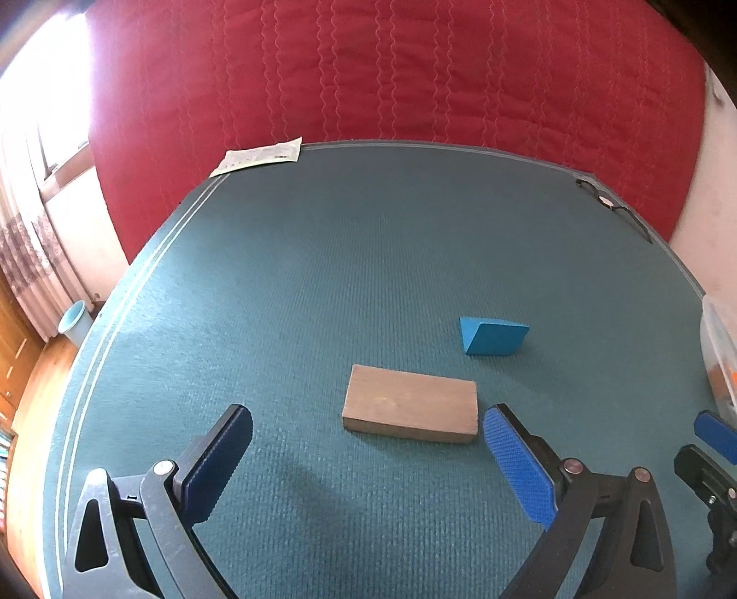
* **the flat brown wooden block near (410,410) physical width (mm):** 29
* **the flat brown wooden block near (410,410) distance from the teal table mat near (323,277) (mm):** 112
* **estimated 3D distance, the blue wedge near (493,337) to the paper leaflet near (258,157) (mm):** 424
